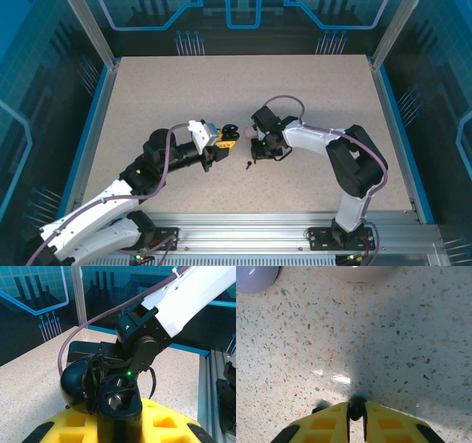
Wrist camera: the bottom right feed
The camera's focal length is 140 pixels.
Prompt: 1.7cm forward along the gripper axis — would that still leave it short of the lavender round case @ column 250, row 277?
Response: yes

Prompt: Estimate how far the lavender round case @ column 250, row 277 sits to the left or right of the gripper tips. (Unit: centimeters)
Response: left by 6.3cm

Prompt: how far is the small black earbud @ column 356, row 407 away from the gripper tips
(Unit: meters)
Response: 0.003m

